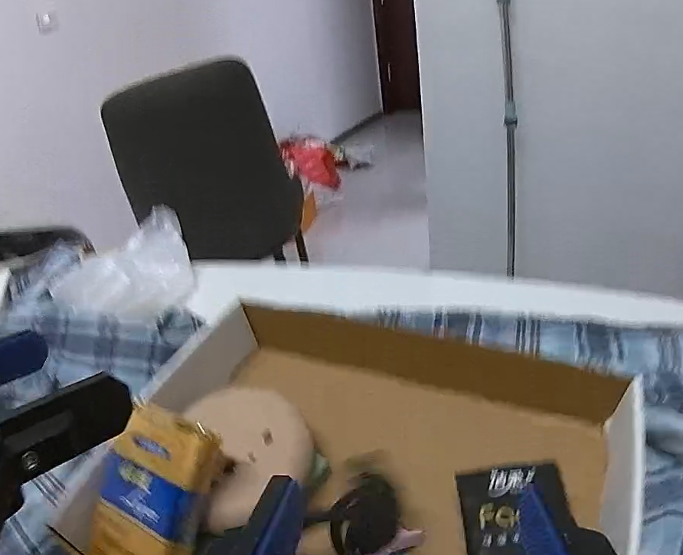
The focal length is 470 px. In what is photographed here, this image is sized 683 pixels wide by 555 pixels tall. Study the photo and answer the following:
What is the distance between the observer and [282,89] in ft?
9.058

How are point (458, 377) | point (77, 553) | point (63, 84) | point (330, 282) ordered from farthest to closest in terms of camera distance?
point (63, 84), point (330, 282), point (458, 377), point (77, 553)

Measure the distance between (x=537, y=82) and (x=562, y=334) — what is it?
39.77 inches

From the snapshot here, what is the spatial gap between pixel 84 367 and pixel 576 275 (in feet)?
4.295

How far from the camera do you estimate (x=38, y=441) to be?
0.314ft

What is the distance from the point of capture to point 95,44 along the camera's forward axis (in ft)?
5.105

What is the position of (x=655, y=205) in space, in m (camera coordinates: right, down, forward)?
(0.824, -0.232, 1.055)

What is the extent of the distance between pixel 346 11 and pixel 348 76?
21.42 inches

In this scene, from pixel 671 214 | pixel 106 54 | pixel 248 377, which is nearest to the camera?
pixel 248 377

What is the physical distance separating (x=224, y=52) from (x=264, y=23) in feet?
1.335

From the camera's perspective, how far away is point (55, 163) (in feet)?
4.991

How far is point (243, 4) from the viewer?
2281mm

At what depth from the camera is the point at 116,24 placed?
5.317ft

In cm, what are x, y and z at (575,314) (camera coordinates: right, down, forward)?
(16.8, 2.2, 31.0)

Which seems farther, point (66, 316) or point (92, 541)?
point (66, 316)

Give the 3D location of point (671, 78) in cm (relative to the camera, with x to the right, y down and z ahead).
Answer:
(77.2, -54.3, 88.2)

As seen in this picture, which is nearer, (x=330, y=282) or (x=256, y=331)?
(x=256, y=331)

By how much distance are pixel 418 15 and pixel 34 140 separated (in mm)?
1350

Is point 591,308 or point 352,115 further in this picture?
point 352,115

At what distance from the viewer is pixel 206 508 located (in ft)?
0.635

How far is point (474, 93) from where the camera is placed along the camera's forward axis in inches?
45.68

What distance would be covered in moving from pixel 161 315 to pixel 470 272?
122.4 centimetres

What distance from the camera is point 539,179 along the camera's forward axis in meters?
1.192
